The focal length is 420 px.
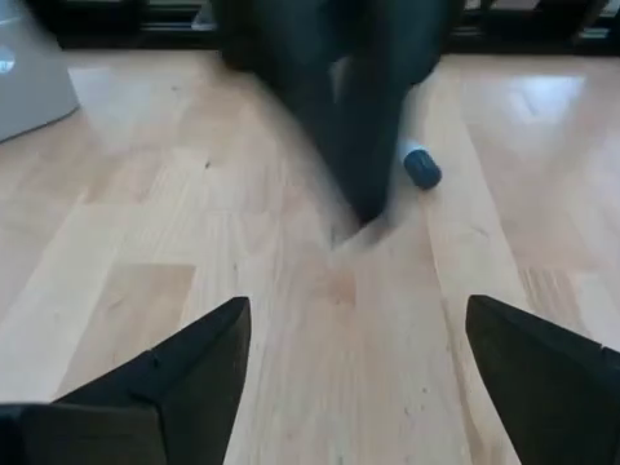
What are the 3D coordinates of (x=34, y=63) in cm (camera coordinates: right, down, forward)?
(-20.6, -12.6, 31.5)

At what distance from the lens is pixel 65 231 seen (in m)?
0.27

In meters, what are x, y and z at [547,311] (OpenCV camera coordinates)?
(0.126, 0.042, 0.217)

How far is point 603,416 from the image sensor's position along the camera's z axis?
0.06 m

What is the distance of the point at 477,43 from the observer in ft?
1.36

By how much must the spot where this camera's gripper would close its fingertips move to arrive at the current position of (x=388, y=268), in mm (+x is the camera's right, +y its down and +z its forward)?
(33, 0, 131)

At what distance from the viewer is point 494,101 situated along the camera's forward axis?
359 millimetres

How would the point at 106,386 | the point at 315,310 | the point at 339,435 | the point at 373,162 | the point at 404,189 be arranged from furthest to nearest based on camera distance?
the point at 404,189 > the point at 315,310 > the point at 339,435 > the point at 373,162 > the point at 106,386

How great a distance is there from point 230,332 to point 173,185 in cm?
22.6

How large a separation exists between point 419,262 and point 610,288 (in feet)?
0.35

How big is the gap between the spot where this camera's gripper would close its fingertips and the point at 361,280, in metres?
0.13

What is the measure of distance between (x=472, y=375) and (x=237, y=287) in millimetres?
129

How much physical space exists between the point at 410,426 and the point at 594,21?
18.38 inches

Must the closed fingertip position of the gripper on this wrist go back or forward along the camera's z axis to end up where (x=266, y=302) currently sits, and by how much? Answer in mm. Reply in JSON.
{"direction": "forward", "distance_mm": 117}

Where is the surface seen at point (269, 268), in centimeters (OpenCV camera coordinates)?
(-2.3, 2.1, 24.2)

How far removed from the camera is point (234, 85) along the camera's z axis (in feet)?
1.26

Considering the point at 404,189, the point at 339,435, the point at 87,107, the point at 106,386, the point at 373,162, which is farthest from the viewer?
the point at 87,107

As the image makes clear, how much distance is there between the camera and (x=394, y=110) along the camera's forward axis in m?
0.10

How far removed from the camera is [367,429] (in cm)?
18.1

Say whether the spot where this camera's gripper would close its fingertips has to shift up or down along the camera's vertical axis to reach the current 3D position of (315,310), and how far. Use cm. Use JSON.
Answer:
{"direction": "down", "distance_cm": 2.1}

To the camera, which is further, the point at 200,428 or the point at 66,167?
the point at 66,167

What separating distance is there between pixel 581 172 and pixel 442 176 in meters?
0.10

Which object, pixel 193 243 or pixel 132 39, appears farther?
pixel 132 39

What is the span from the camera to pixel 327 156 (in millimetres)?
91

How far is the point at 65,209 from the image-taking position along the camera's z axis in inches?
10.96

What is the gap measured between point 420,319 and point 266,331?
80 mm

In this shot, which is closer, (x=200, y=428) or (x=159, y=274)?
(x=200, y=428)
